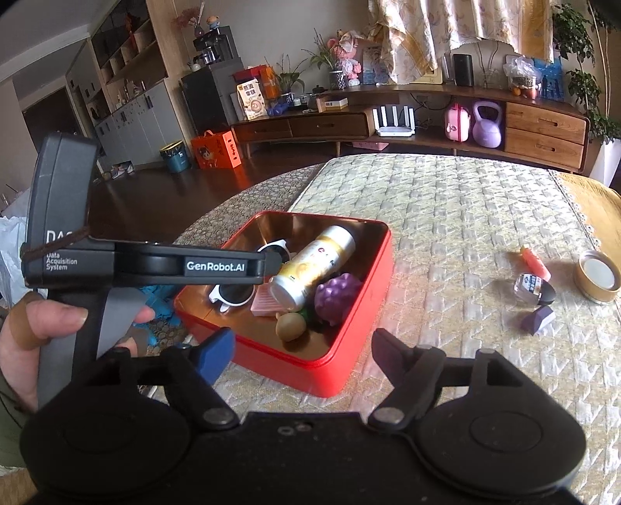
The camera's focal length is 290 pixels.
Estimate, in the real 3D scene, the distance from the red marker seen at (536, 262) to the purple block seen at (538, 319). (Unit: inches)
3.5 in
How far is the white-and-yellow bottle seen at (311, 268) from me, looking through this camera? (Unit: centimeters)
29.2 cm
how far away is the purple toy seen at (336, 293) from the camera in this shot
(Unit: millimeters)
254 mm
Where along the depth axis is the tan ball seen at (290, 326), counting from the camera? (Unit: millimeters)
272 mm
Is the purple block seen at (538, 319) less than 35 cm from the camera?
yes
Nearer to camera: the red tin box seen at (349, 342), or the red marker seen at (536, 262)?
the red tin box
